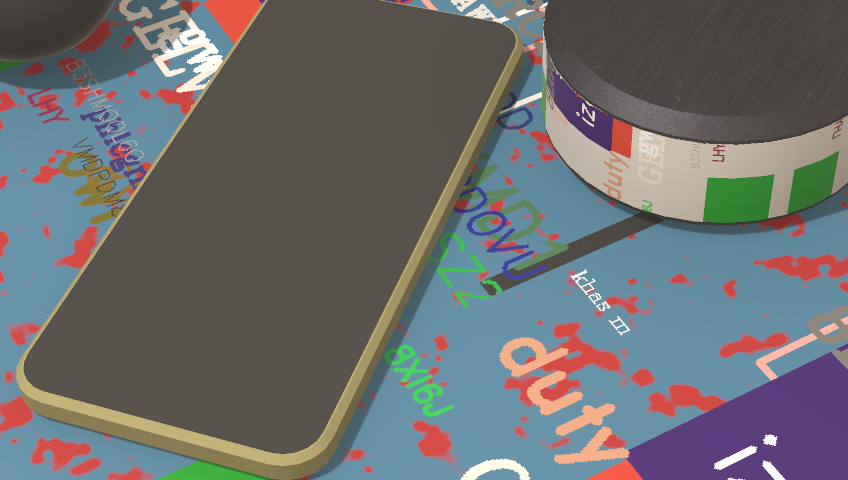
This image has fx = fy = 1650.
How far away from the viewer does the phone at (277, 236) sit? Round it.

The depth is 39cm.

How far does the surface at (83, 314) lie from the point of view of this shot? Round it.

I'd estimate 38cm.

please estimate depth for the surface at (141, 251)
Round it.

39cm, roughly.

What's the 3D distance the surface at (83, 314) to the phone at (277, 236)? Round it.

Roughly 5cm.

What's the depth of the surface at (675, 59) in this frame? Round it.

Its depth is about 39cm.

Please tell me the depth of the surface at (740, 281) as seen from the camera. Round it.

39cm from the camera.

